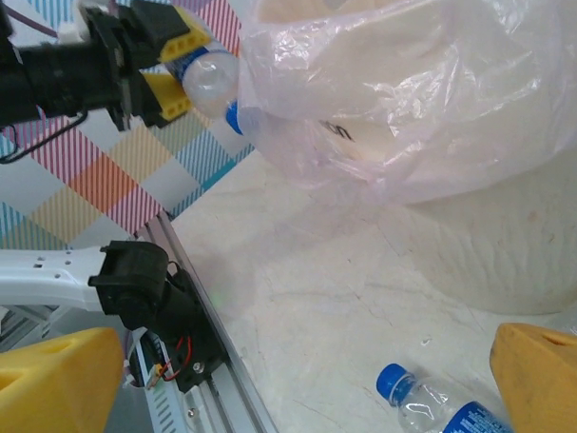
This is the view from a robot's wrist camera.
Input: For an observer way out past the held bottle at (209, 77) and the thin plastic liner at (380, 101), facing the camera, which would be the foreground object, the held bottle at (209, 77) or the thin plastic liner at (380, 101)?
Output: the held bottle
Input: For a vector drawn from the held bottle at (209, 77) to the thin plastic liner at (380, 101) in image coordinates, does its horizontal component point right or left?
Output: right
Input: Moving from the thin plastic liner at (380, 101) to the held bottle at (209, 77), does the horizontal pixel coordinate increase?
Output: no
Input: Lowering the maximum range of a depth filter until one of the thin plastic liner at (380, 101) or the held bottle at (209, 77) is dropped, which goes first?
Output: the held bottle
